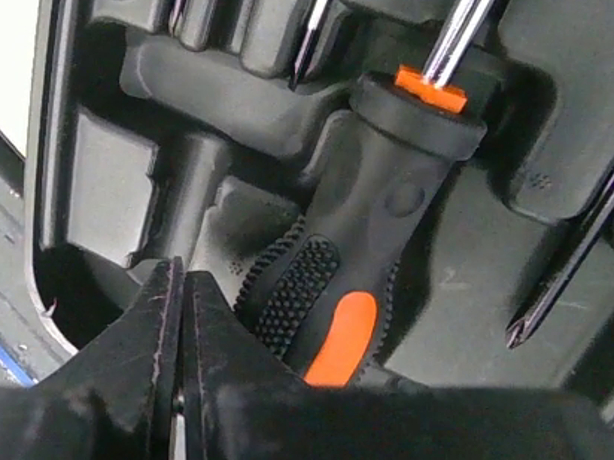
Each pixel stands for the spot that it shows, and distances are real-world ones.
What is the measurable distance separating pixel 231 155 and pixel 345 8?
0.046 m

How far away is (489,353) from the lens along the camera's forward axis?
160 millimetres

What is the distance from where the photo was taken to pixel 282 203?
151 millimetres

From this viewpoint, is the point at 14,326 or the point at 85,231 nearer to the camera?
the point at 85,231

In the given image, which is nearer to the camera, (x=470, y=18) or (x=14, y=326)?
(x=470, y=18)

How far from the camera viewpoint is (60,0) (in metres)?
0.129

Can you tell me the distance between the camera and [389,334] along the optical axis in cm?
16.6

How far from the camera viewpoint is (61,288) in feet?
0.566

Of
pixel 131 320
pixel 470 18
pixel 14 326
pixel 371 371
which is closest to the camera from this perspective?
pixel 131 320

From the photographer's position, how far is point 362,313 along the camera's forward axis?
0.398 feet

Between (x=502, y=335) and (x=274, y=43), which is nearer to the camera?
(x=274, y=43)

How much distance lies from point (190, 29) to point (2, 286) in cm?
13.5

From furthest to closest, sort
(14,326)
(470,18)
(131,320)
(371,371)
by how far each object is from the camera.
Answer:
(14,326) → (371,371) → (470,18) → (131,320)

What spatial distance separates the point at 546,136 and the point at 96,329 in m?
0.127

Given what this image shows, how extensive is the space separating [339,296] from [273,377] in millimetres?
84

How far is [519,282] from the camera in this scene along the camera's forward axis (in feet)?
0.491

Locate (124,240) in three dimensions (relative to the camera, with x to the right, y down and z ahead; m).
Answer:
(-0.047, 0.003, 0.162)

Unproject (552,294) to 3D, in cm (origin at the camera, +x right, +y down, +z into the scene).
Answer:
(5.0, 1.3, 14.6)

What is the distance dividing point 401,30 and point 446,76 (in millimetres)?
16

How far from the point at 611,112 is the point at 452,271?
0.048 meters

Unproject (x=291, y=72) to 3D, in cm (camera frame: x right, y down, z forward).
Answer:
(-0.4, -3.3, 13.6)

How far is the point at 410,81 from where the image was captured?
0.117 m

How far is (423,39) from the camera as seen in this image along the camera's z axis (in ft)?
0.421
